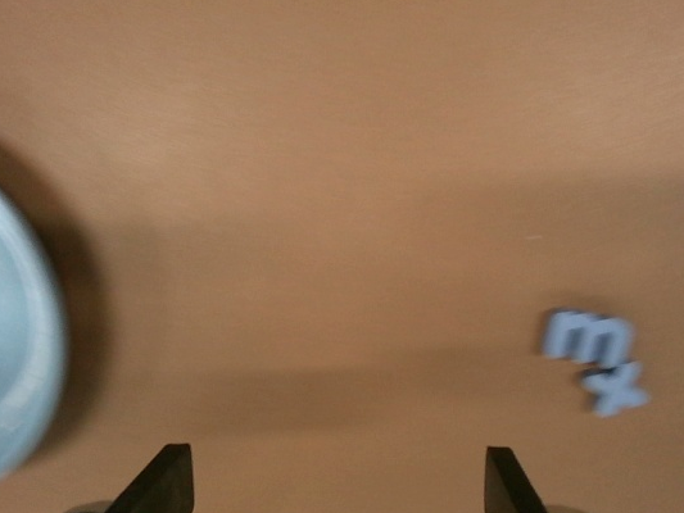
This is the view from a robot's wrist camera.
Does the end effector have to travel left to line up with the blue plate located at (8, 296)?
yes
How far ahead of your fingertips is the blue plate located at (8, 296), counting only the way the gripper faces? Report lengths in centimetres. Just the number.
9.1
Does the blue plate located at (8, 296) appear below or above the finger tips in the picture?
above
